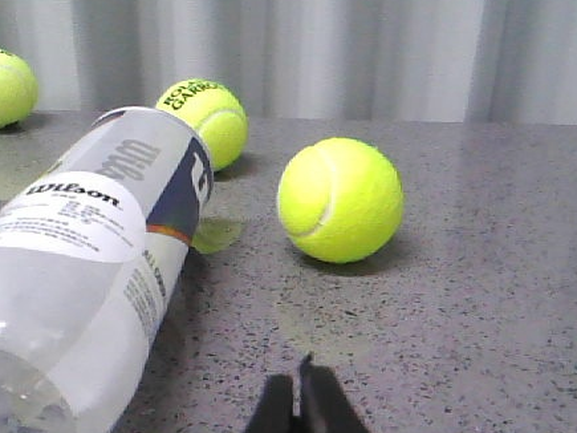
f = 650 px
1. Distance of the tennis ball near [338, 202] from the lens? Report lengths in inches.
13 in
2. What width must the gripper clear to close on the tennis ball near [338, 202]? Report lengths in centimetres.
7 cm
